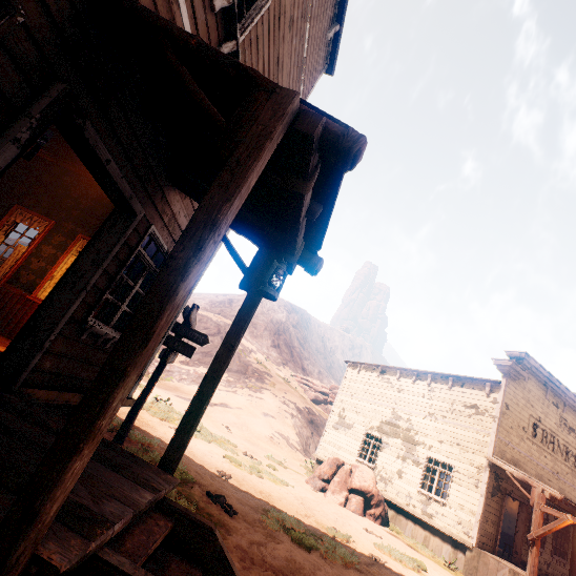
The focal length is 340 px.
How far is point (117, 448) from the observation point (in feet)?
10.6

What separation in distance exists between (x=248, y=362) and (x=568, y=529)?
106ft

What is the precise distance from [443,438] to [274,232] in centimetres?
1547

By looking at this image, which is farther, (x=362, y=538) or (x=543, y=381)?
(x=543, y=381)

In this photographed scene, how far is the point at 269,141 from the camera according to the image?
6.46ft

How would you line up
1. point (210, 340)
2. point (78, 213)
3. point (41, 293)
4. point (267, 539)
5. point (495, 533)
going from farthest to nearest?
point (210, 340), point (495, 533), point (78, 213), point (41, 293), point (267, 539)

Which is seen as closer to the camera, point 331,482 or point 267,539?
point 267,539

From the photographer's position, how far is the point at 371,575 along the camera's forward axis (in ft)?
23.8

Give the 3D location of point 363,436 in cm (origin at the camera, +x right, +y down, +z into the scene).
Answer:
(414, 823, 1912)

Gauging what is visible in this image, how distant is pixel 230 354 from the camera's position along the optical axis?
3.73m

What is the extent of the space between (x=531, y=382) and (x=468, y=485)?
566 centimetres

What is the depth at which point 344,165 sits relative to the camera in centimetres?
225

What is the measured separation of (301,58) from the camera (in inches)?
290

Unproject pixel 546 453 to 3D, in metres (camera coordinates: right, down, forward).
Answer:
(11.63, 7.45, 15.81)

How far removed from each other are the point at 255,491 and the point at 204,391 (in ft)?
24.5

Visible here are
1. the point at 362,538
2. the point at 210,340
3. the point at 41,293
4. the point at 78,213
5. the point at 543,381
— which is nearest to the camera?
the point at 41,293

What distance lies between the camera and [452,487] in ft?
46.8

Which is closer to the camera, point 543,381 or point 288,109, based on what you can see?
point 288,109

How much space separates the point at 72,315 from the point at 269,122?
3.23m

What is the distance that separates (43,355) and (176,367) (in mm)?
33819

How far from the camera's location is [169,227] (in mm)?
5020

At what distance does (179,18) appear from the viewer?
133 inches

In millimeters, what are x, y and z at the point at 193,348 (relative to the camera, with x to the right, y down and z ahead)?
(-2144, 1361, 7629)
